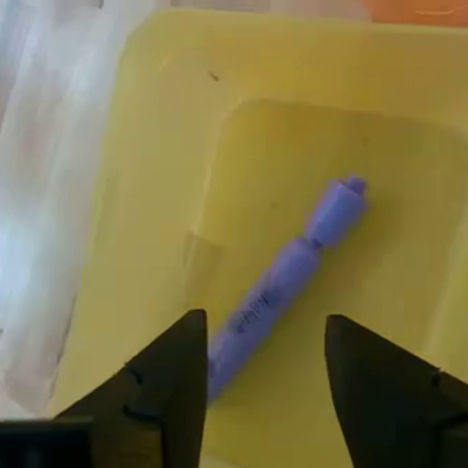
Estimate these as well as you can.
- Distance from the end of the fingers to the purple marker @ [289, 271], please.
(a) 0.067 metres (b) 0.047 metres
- (a)
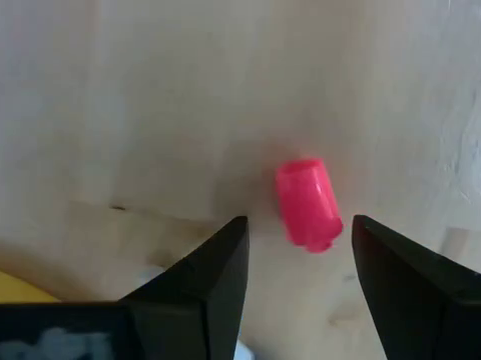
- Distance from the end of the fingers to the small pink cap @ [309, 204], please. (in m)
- 0.012 metres.
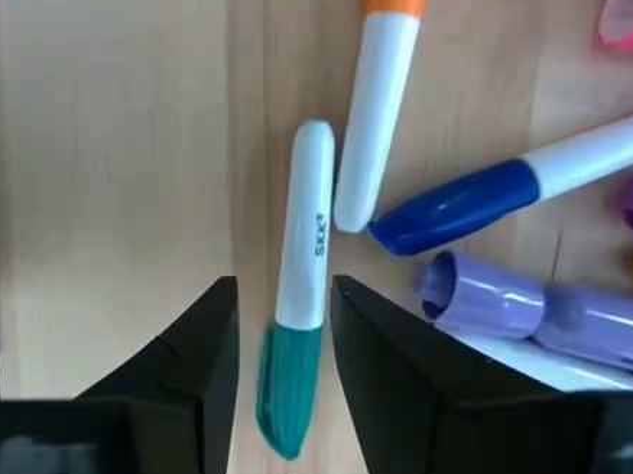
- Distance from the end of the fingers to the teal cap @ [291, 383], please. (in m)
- 0.024 metres.
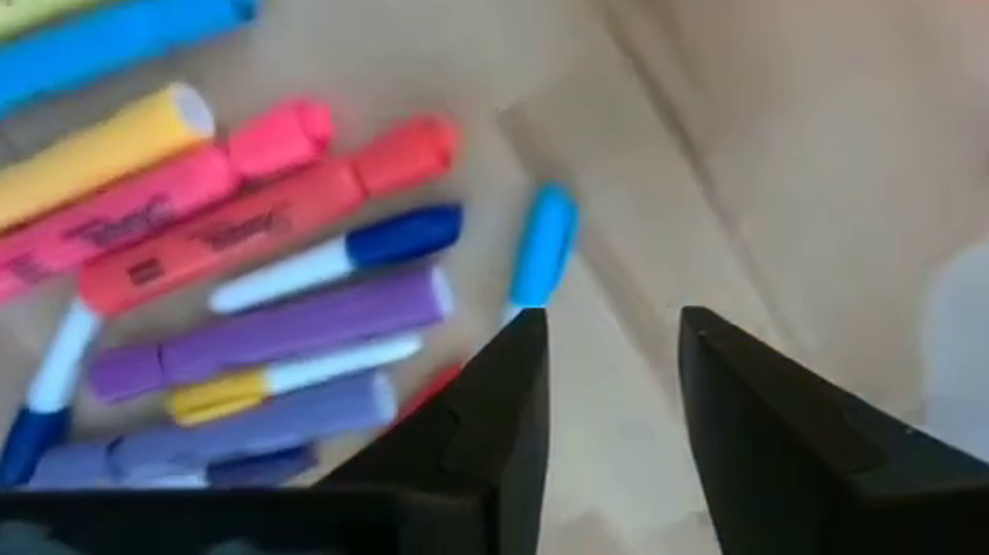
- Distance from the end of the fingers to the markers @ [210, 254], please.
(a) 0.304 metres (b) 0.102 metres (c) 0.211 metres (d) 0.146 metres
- (d)
